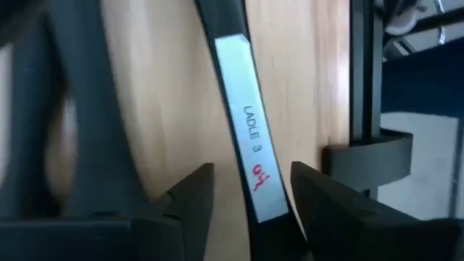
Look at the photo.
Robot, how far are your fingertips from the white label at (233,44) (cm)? Distance is 5.7 centimetres.
